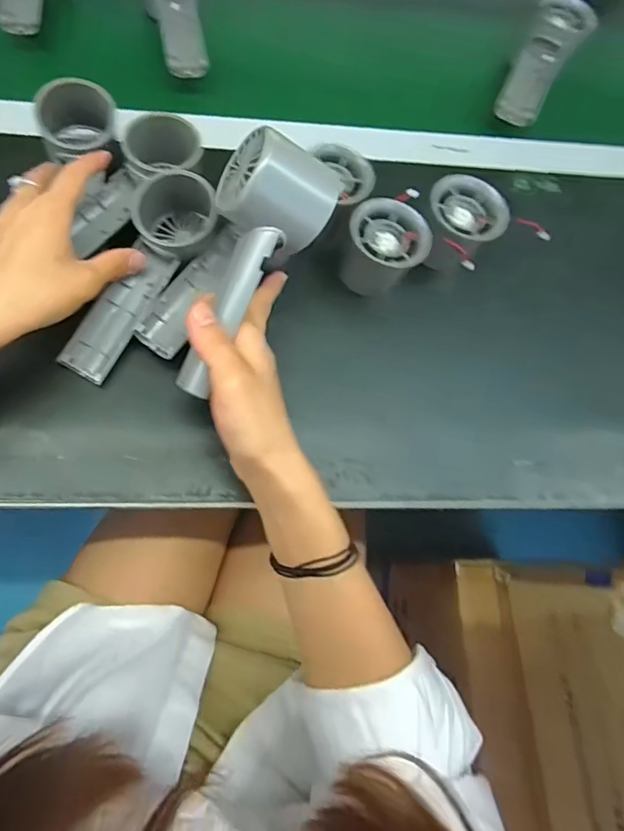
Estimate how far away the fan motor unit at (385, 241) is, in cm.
37.0
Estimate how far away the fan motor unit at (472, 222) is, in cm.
38.9
